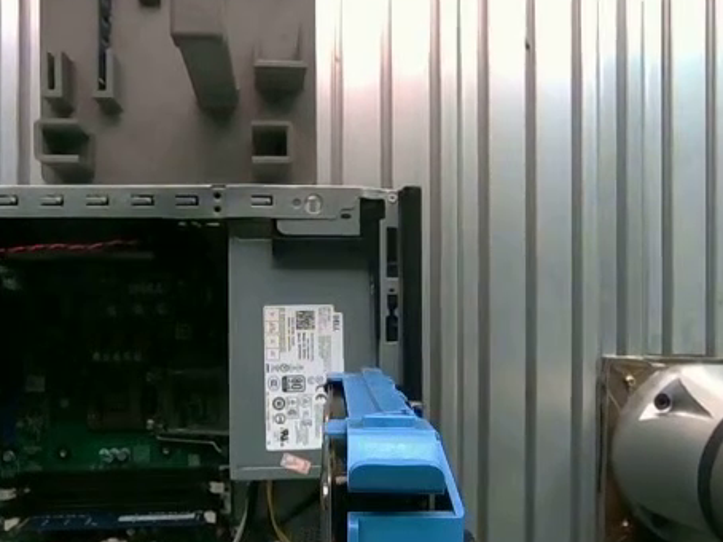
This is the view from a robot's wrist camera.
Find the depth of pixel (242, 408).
33.0cm

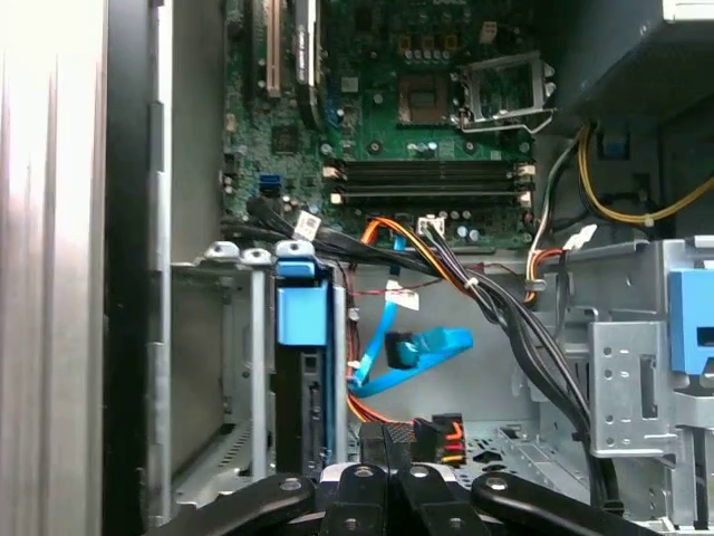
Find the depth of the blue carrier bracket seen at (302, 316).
20.5cm

